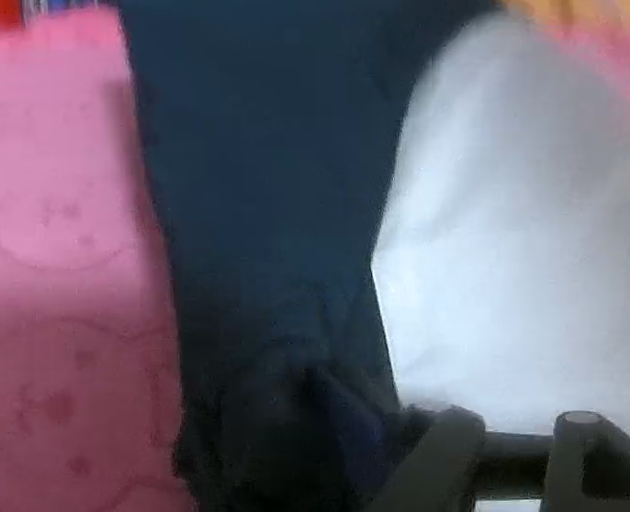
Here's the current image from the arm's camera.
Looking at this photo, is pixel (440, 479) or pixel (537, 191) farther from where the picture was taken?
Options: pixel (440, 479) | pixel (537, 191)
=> pixel (537, 191)
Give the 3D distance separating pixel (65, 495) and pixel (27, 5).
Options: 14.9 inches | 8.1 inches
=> 14.9 inches
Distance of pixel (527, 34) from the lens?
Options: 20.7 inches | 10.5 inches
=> 10.5 inches
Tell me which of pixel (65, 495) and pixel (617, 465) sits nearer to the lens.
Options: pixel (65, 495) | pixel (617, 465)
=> pixel (617, 465)
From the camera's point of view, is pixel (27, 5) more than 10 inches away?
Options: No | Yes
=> Yes
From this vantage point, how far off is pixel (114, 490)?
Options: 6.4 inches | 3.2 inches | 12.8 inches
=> 6.4 inches
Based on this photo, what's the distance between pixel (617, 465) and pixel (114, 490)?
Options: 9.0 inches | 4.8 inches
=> 4.8 inches
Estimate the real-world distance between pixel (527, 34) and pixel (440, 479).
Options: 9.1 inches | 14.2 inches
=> 9.1 inches
